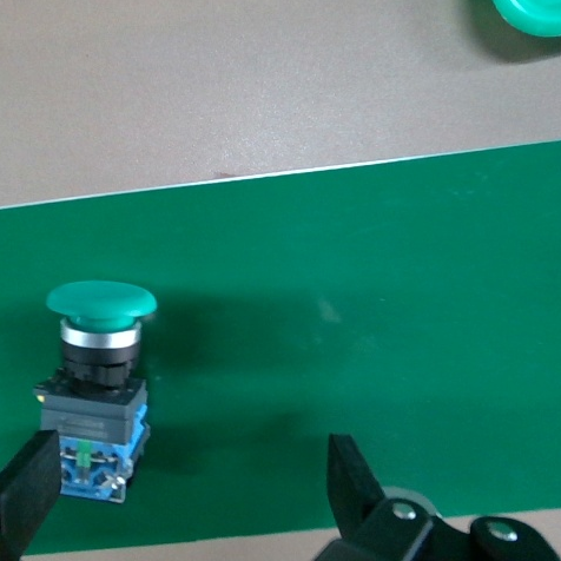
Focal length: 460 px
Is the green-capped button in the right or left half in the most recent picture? Left
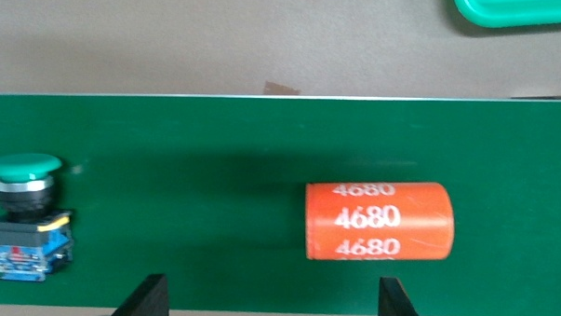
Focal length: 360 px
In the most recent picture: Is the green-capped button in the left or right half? Left
